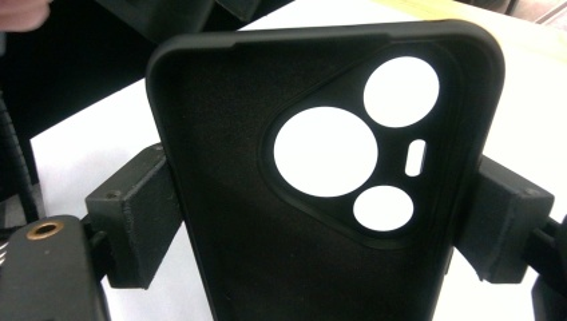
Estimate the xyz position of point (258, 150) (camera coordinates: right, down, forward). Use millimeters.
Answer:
(-6, -3, 77)

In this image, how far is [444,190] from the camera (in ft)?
0.255

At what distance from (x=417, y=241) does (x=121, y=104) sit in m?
0.408

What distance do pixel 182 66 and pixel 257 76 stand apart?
0.018 metres

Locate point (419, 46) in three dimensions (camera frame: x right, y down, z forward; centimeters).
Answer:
(3.0, -2.5, 6.3)

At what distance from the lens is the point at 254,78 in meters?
0.068

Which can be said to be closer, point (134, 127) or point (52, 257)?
point (52, 257)

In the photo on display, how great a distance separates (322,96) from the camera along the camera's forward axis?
0.070 metres

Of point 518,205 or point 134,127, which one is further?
point 134,127

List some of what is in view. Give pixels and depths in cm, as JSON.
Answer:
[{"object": "case", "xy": [321, 221], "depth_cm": 8.6}]

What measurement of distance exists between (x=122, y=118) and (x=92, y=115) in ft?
0.167

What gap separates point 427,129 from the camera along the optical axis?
7.2 cm

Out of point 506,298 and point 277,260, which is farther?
point 506,298

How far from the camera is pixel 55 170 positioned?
0.329m

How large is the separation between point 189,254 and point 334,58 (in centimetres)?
22.0

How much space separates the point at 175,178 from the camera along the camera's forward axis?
0.083 meters

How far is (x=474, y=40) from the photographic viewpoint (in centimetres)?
6.2

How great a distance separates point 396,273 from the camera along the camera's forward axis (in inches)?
3.42
